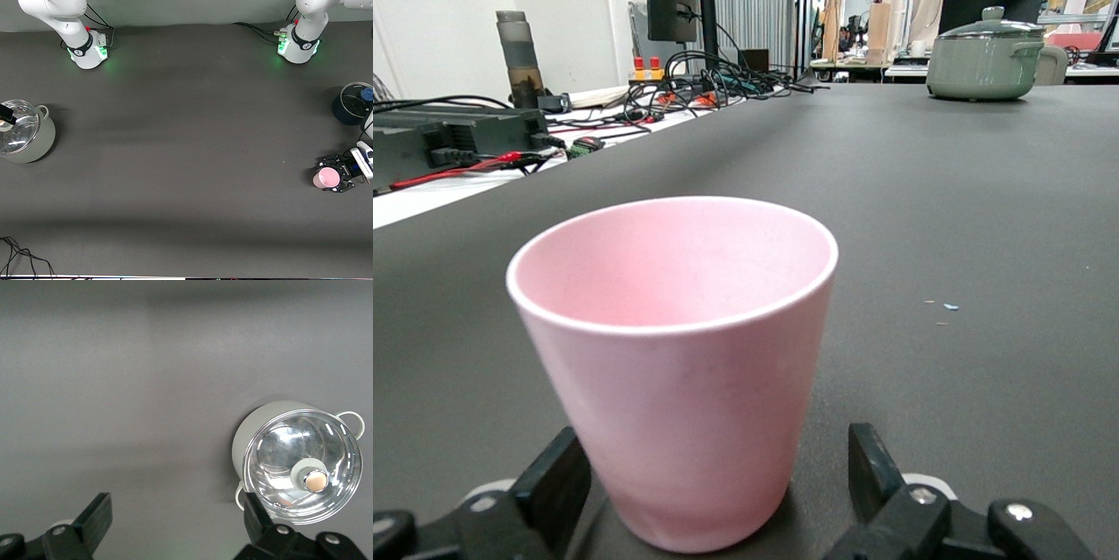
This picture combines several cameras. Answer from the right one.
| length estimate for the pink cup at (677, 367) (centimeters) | 10 |
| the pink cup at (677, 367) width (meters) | 0.06 |
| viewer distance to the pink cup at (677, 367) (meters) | 0.08 |
